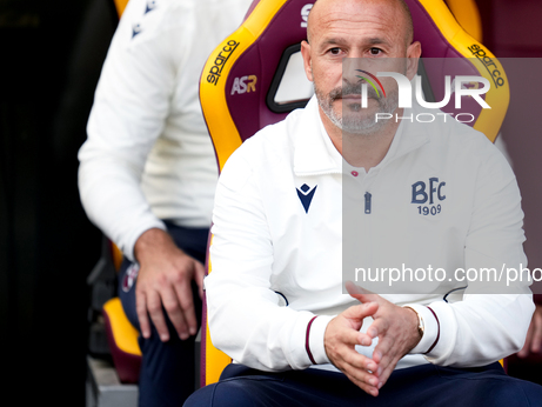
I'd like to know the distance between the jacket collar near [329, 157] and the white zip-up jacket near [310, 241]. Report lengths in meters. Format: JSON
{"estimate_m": 0.14}
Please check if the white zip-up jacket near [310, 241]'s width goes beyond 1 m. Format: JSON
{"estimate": false}
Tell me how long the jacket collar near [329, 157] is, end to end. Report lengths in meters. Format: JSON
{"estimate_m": 0.21}
